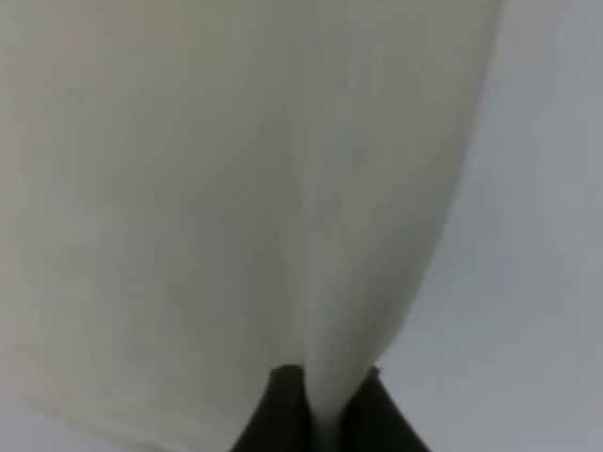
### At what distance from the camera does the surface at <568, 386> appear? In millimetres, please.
169 millimetres

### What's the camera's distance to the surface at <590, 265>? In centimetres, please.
15.7 centimetres

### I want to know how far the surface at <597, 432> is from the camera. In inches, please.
6.8 inches

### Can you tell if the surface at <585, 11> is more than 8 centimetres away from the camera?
Yes

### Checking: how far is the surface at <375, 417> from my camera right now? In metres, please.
0.098 metres

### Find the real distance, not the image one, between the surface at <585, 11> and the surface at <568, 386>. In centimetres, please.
9.3 centimetres

